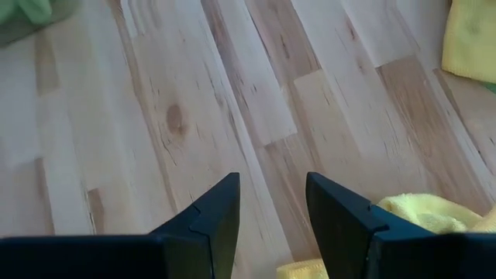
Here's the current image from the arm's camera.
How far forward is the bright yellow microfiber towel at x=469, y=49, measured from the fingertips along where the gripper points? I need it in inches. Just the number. 4.8
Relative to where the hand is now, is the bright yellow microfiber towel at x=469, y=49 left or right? right
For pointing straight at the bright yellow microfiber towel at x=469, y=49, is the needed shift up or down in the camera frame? up
